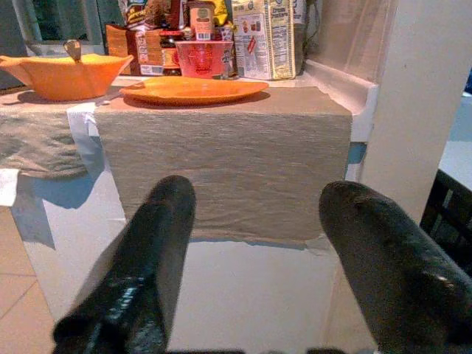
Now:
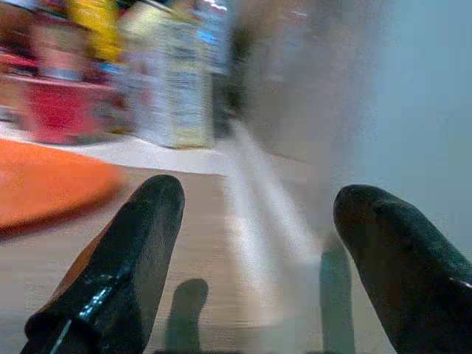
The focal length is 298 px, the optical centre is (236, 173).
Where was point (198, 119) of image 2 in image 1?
[288, 58]
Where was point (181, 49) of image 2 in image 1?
[276, 8]
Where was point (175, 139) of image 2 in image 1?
[274, 73]
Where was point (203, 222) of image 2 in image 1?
[317, 97]
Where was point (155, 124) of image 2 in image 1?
[259, 64]
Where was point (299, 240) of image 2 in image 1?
[369, 81]
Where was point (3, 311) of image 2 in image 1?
[265, 112]
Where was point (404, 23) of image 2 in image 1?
out of view
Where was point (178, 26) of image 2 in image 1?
out of view
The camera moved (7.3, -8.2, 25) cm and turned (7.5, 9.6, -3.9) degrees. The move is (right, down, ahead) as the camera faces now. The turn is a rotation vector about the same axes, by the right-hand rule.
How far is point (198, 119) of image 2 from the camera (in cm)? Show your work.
Same point in image 1: (288, 58)
Lens distortion: small
Corrected for the turn = (288, 58) rotated by (-7.5, -9.6, 3.9) degrees = (242, 104)
Shift in x = 242 - 198 = 44 px
Pixels from centre = 242 - 236 = 6 px
Depth = (focal length * move right - pixels from centre * move ahead) / shift = (298 * 7.3 - 6 * 25) / 44 = (2175.4 - 150) / 44 = 2025.4 / 44 = 46.0 cm
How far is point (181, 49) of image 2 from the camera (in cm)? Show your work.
Same point in image 1: (276, 8)
Lens distortion: small
Corrected for the turn = (276, 8) rotated by (-7.5, -9.6, 3.9) degrees = (234, 58)
Shift in x = 234 - 181 = 53 px
Pixels from centre = 234 - 236 = -2 px
Depth = (focal length * move right - pixels from centre * move ahead) / shift = (298 * 7.3 - (-2) * 25) / 53 = (2175.4 - (-50)) / 53 = 2225.4 / 53 = 42.0 cm
